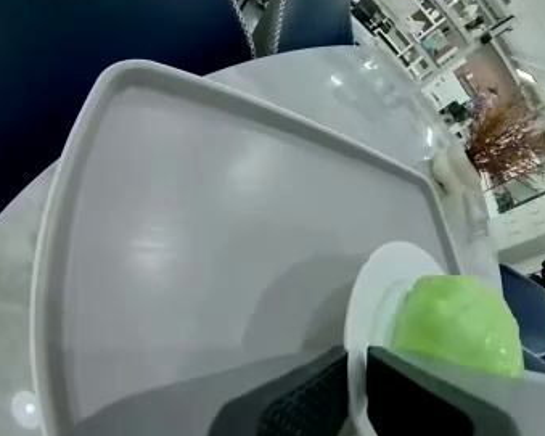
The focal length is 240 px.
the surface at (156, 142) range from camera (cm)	17
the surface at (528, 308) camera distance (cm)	46
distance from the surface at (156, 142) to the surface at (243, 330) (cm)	14
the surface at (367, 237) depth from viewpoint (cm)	23
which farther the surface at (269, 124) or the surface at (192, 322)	surface at (269, 124)
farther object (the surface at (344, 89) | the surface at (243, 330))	surface at (344, 89)
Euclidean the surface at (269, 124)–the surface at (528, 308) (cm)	91
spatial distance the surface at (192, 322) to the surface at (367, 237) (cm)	17
